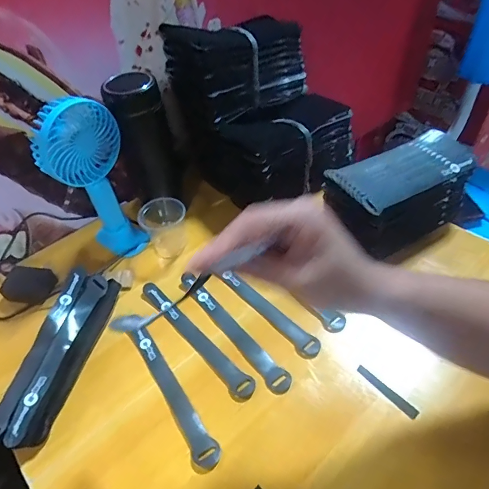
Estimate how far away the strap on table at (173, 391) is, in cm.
42.6
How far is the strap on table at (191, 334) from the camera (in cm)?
46.7
